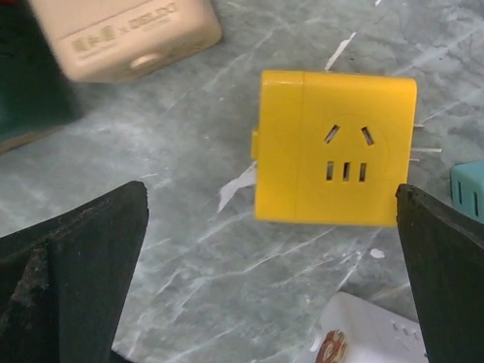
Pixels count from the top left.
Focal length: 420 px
Input: Which side of the gripper, from the camera's view, would a correct description put the white power strip seen at (368,342) on, right or left?
Output: right
Input: Is the white power strip seen at (368,342) inside a full-height crop that spans from the image's left edge to the gripper?
Output: no
